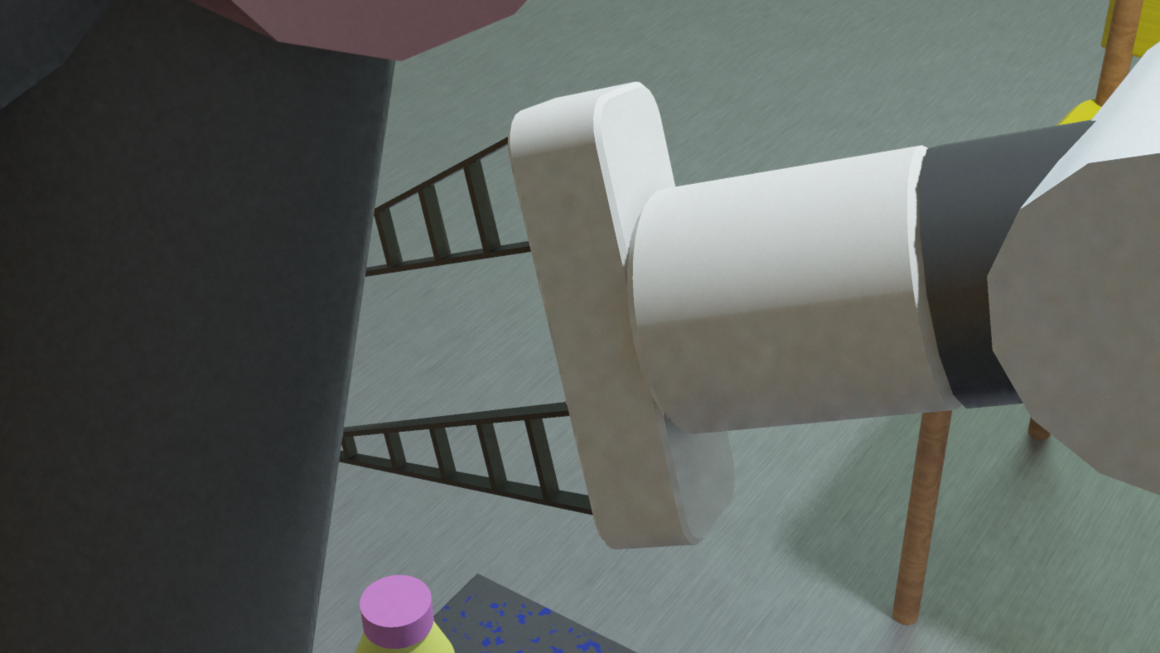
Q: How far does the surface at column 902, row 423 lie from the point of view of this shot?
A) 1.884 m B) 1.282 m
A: A
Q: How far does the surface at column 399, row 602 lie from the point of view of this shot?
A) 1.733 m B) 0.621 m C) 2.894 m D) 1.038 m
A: B
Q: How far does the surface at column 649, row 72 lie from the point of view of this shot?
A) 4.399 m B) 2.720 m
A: B
